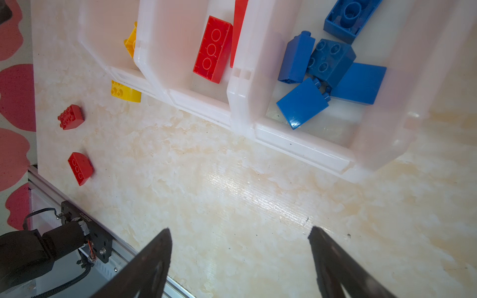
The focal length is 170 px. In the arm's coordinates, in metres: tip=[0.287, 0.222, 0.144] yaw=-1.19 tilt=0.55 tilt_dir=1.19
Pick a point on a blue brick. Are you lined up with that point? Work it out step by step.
Blue brick: at (303, 102)
Spot straight below the gripper: (280, 174)
Gap right in the picture ≈ 0.028 m
Gap up in the picture ≈ 0.079 m
Picture right, in the arm's axes = (cos(yaw), sin(yaw)) = (cos(-1.19), sin(-1.19)) = (0.372, -0.928)
Picture up, in the arm's axes = (-sin(yaw), cos(yaw)) = (0.928, 0.372)
Move = gap right · picture right + gap up · picture up = 0.028 · (0.372, -0.928) + 0.079 · (0.928, 0.372) = (0.084, 0.003) m
Goal = tip + move = (0.287, 0.222) + (0.084, 0.003) = (0.371, 0.225) m
Distance to move = √(0.084² + 0.003²) = 0.084 m
Lined up (within 0.02 m)? 0.084 ≥ 0.02, so no
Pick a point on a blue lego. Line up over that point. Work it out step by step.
Blue lego: at (350, 15)
Spot straight below the gripper: (280, 174)
Gap right in the picture ≈ 0.065 m
Gap up in the picture ≈ 0.154 m
Picture right, in the arm's axes = (cos(yaw), sin(yaw)) = (cos(-1.19), sin(-1.19)) = (0.372, -0.928)
Picture up, in the arm's axes = (-sin(yaw), cos(yaw)) = (0.928, 0.372)
Move = gap right · picture right + gap up · picture up = 0.065 · (0.372, -0.928) + 0.154 · (0.928, 0.372) = (0.167, -0.003) m
Goal = tip + move = (0.287, 0.222) + (0.167, -0.003) = (0.454, 0.219) m
Distance to move = √(0.167² + (-0.003)²) = 0.167 m
Already lined up (within 0.02 m)? 0.167 ≥ 0.02, so no
